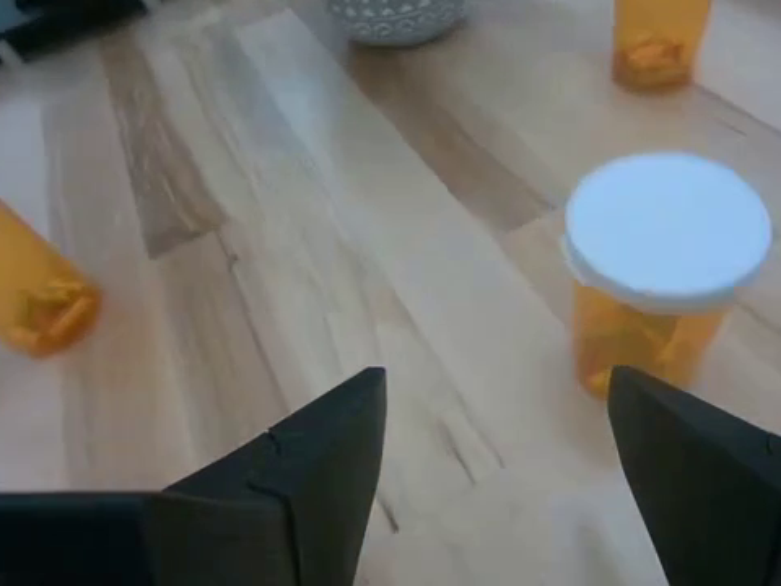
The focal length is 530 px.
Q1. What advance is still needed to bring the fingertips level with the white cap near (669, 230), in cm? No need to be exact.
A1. Approx. 2 centimeters.

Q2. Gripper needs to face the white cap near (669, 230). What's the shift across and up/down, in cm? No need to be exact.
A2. Shift it 4 centimeters right and 3 centimeters up.

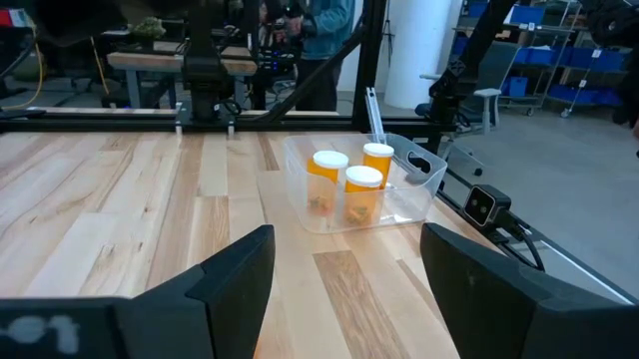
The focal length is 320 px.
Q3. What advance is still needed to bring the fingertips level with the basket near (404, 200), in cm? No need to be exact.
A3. Approx. 29 centimeters.

